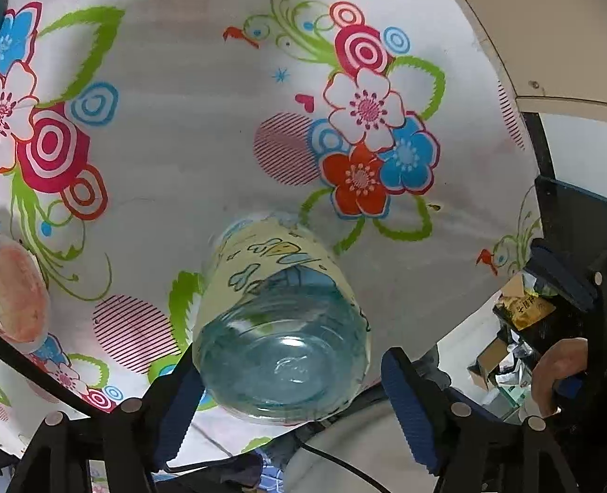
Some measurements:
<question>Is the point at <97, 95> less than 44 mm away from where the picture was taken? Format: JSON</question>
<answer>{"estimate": false}</answer>
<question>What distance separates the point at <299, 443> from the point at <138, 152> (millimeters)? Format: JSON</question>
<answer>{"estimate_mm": 451}</answer>
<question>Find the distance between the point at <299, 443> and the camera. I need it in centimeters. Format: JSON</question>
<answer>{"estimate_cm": 38.2}</answer>
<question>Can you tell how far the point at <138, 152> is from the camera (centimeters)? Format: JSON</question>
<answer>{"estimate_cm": 11.6}</answer>
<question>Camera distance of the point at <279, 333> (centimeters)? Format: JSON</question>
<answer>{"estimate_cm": 8.1}</answer>
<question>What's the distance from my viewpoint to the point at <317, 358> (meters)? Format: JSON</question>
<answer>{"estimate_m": 0.086}</answer>
